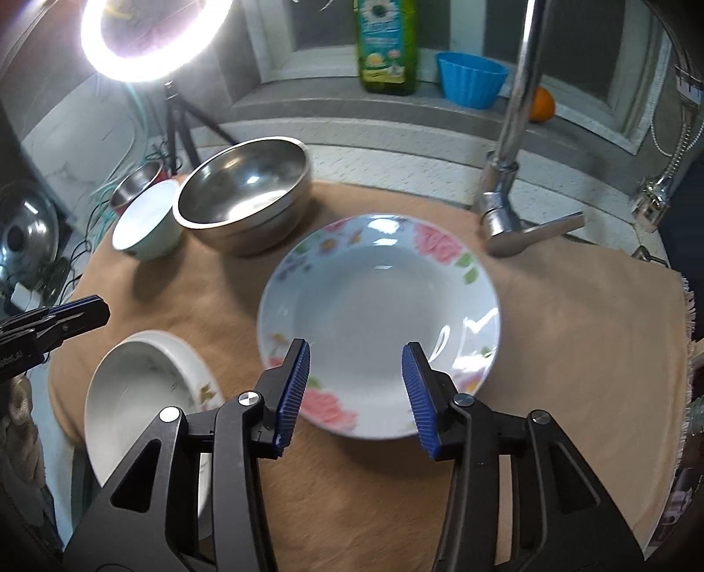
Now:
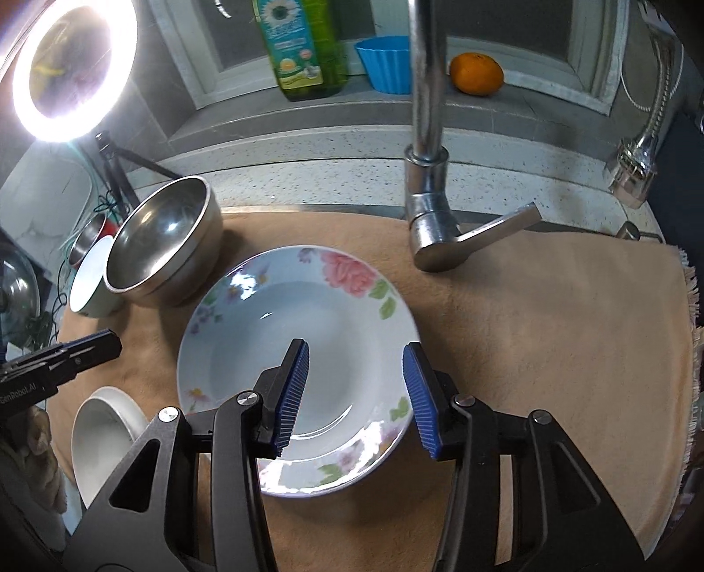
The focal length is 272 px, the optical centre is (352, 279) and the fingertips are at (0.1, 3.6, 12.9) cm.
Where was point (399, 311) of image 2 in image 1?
[481, 279]
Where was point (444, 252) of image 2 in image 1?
[511, 241]
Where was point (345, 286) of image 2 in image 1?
[433, 255]
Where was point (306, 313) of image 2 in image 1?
[394, 274]
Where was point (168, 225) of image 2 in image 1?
[249, 178]
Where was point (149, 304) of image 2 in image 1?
[222, 248]
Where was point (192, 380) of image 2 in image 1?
[275, 324]
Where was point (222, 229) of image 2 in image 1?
[310, 191]
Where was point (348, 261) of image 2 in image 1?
[438, 234]
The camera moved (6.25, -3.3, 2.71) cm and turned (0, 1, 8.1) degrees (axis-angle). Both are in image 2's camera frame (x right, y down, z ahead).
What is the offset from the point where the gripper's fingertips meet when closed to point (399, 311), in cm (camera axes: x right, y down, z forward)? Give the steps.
Match in image 1: (481, 279)
Lens distortion: too large to triangulate
Depth: about 16.3 cm
Right of the camera = (x - centre x) * depth / focal length = (399 - 352) * 16.3 / 272 = 2.8 cm
Down from the camera = (y - centre y) * depth / focal length = (311 - 279) * 16.3 / 272 = 1.9 cm
Offset = (right, down, depth) - fingertips = (2.8, 1.9, 16.3) - (0.1, 3.6, 12.9) = (2.7, -1.7, 3.4) cm
Between the fingers? no
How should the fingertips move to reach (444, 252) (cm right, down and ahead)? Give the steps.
Match in image 1: (511, 241)
Lens distortion: too large to triangulate
Depth: about 17.9 cm
Right of the camera: about 6.3 cm
Down from the camera: about -1.8 cm
Offset = (right, down, depth) - fingertips = (6.3, -1.8, 17.9) - (0.1, 3.6, 12.9) = (6.2, -5.4, 5.0) cm
Between the fingers? no
